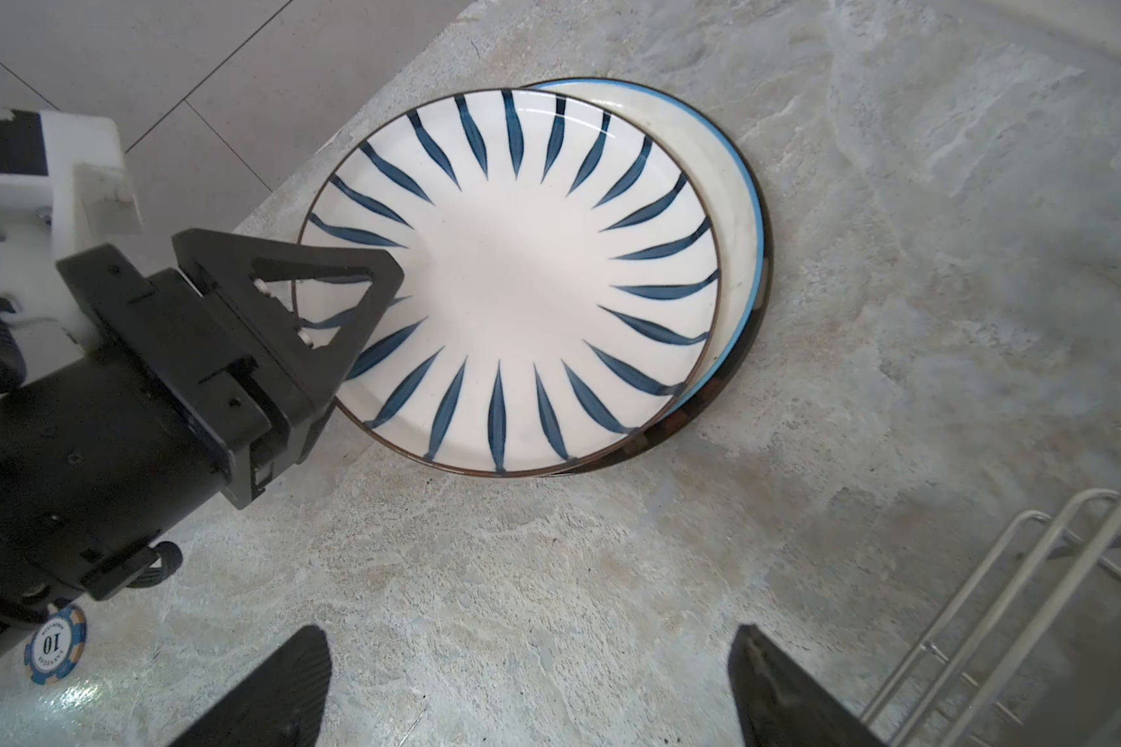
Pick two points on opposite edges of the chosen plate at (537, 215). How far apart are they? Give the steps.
Real size ≈ 21.6 cm
Edges: (472, 92), (565, 469)
Apparent size = √((565 − 472)² + (469 − 92)²) = 388 px
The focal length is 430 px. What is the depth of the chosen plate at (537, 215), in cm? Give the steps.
Distance = focal length × real size ÷ apparent size = 430 × 21.6 ÷ 388 = 23.9 cm
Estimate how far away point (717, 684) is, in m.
0.190
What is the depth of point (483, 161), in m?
0.262
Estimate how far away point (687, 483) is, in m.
0.213
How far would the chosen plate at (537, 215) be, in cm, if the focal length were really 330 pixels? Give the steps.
Distance = focal length × real size ÷ apparent size = 330 × 21.6 ÷ 388 = 18.4 cm
